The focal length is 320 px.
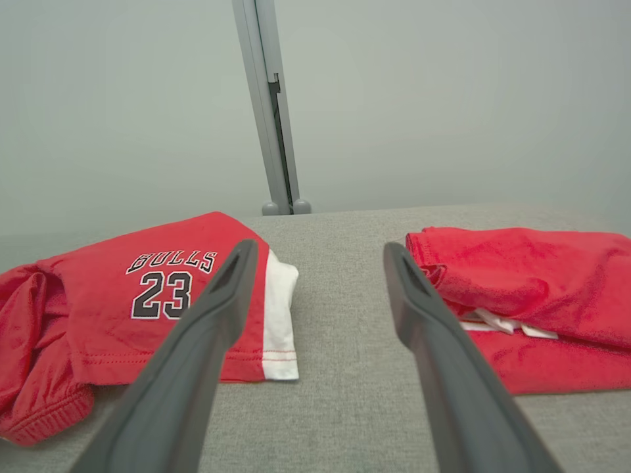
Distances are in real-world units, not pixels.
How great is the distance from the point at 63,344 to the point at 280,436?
0.478 ft

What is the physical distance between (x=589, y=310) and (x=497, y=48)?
0.503 m

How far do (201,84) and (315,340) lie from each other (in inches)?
21.43

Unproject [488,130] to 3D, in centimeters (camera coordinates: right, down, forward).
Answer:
(32.7, -20.1, 59.2)

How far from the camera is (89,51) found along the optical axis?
571 mm

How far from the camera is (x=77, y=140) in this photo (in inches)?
26.20

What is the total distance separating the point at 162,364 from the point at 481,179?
702 millimetres

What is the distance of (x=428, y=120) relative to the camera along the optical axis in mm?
594

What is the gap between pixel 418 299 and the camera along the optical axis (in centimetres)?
8.1

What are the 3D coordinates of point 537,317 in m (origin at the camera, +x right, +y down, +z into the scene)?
(0.141, 0.052, 0.199)

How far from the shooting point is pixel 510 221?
0.354 meters

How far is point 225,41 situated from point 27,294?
50.2cm

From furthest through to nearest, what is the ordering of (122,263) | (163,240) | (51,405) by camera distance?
(163,240) → (122,263) → (51,405)

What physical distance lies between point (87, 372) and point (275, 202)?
54.7cm

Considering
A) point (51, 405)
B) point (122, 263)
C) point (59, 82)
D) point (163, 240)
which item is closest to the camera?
point (51, 405)

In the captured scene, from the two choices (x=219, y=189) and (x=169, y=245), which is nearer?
(x=169, y=245)

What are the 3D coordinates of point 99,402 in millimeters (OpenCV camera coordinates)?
(-140, 107, 206)

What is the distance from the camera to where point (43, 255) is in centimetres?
38.8

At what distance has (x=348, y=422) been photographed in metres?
0.184

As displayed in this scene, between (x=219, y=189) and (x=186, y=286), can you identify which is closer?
(x=186, y=286)

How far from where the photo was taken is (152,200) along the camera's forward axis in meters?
0.728

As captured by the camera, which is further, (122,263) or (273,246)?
(273,246)

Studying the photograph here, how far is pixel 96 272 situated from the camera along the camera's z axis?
21.6 cm
